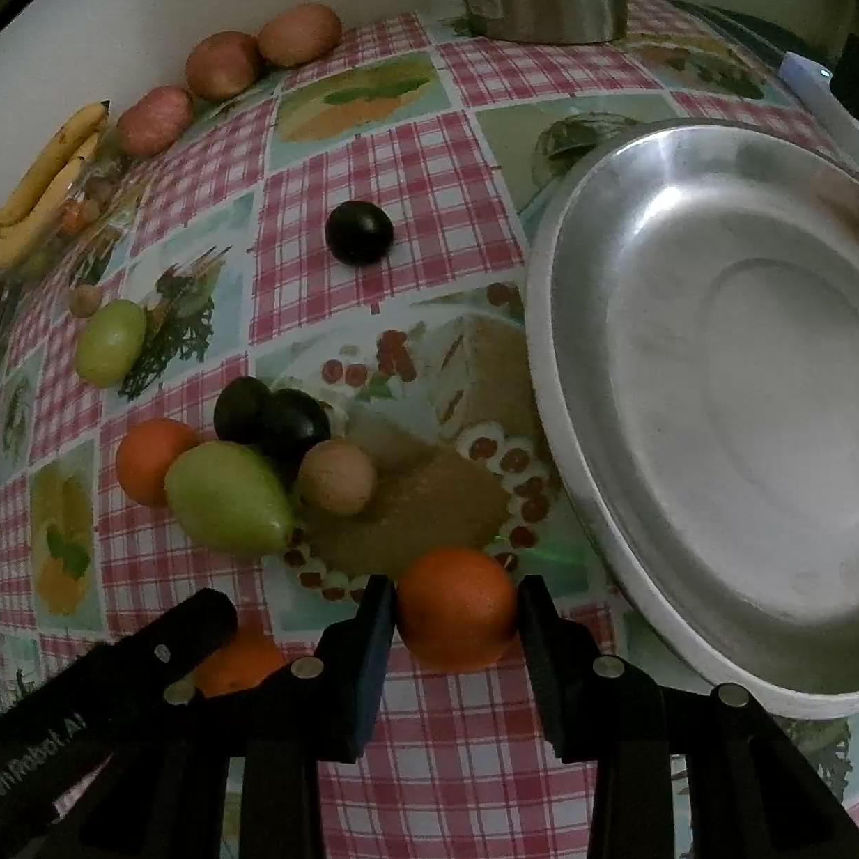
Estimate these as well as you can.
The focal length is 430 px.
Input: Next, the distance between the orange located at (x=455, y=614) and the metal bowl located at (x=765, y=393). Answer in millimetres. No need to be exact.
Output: About 132 mm
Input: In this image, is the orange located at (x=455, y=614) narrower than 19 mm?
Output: No
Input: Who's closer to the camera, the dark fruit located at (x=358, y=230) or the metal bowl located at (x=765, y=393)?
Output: The metal bowl
